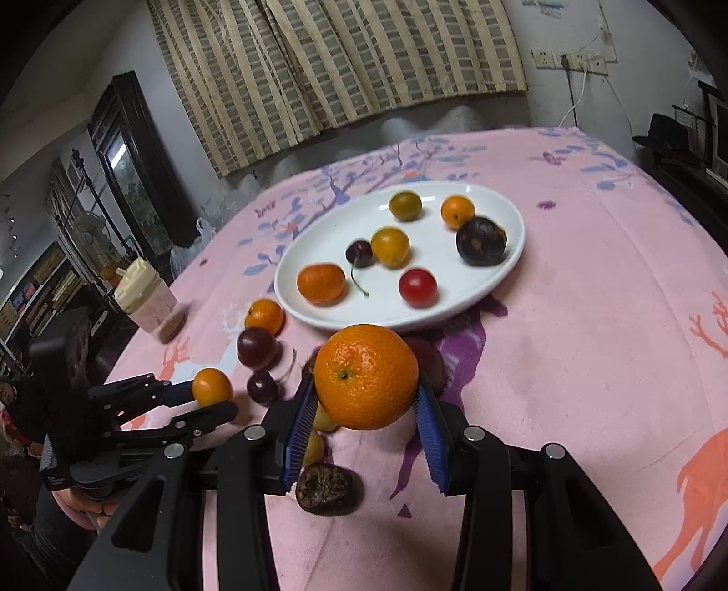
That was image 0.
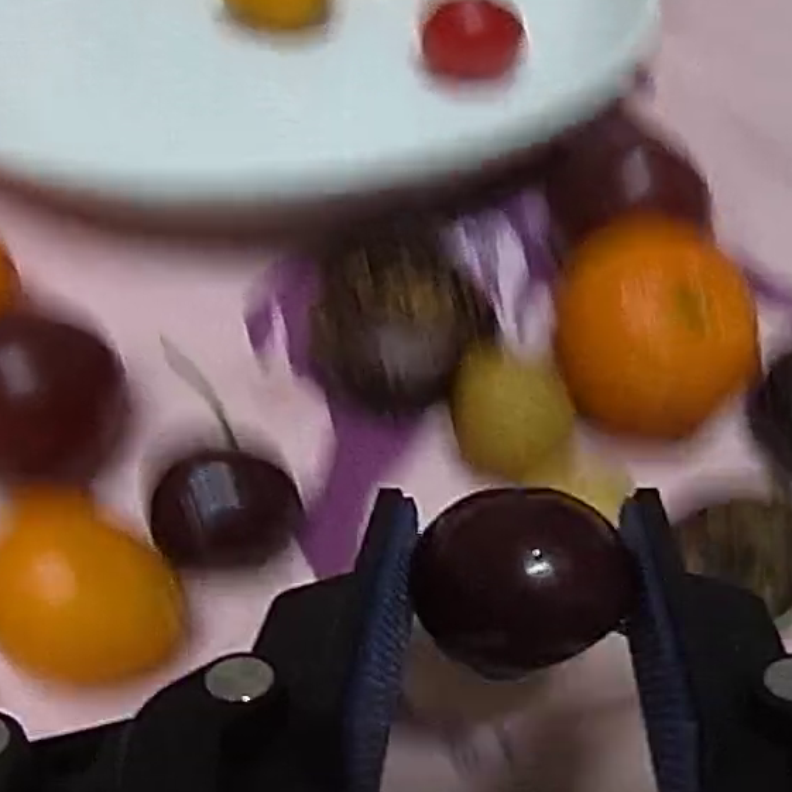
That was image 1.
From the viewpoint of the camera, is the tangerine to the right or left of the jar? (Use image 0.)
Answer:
Right
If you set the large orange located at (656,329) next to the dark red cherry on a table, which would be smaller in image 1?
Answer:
The dark red cherry
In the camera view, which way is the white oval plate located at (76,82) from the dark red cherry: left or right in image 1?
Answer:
Left
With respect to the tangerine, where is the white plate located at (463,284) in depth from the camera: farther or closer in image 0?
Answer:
Farther
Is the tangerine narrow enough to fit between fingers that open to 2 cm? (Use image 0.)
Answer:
No
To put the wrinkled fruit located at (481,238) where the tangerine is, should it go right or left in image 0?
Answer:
Left
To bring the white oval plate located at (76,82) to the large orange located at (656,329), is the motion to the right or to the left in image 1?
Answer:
Right
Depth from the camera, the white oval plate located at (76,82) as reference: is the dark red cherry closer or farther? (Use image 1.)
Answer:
Closer
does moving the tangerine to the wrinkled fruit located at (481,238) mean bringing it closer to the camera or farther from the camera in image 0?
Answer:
Farther
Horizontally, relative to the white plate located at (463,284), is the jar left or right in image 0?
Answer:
Left
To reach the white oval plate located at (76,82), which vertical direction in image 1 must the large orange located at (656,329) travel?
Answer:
Up
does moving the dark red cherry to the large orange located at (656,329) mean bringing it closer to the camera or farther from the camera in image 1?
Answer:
Farther
